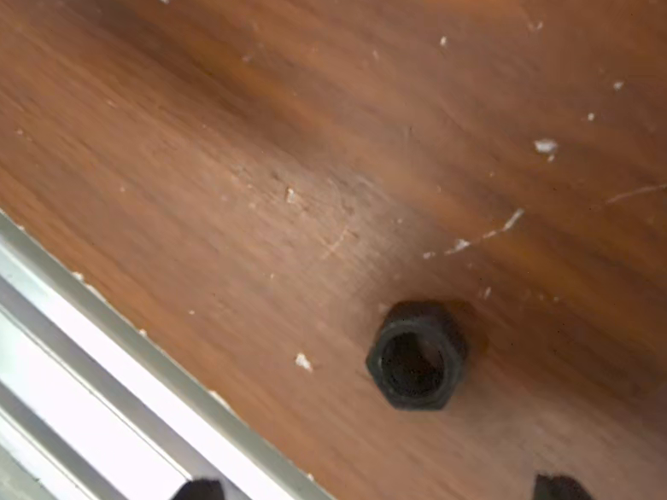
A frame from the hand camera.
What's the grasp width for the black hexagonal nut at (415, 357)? About 0.022 m.
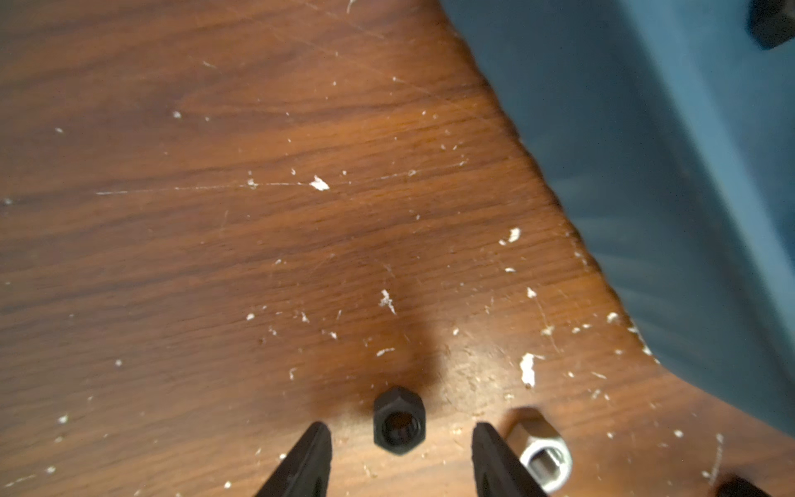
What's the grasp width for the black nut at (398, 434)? About 0.020 m.
